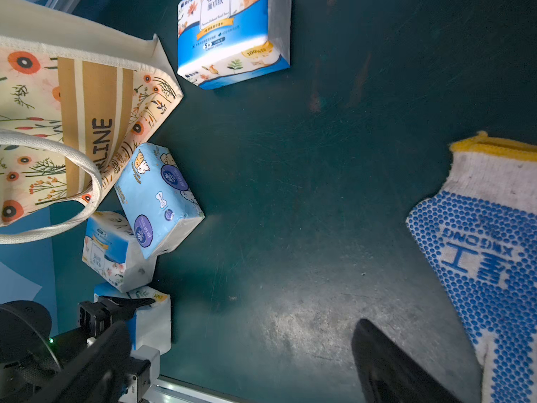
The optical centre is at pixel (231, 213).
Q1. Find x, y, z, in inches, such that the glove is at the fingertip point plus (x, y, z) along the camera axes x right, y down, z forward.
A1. [7.9, -1.2, 3.5]

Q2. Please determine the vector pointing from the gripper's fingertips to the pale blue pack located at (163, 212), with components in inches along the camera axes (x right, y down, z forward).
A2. [-4.0, -1.5, 9.5]

